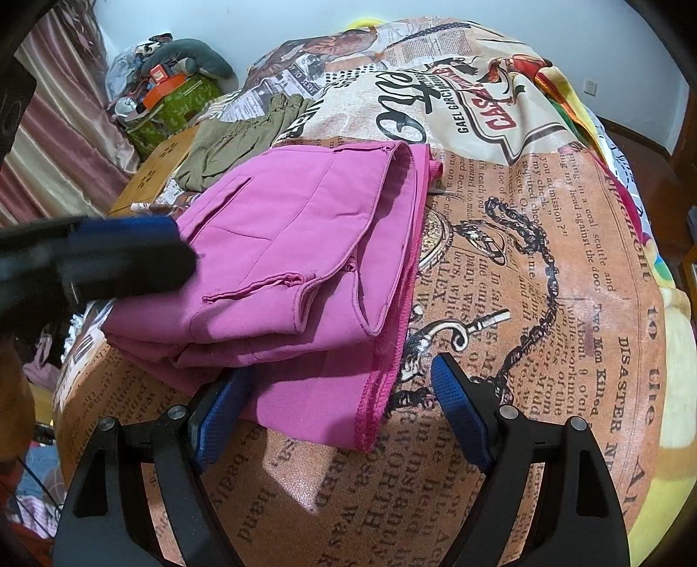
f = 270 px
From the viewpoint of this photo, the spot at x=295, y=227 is 14cm away.
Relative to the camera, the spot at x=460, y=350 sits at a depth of 12cm.
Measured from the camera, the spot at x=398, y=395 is 10cm away.
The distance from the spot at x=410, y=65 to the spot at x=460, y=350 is 55cm.
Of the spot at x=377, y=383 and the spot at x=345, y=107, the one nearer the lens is the spot at x=377, y=383.
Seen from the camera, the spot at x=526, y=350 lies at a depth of 12cm.
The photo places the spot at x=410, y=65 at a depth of 38cm.
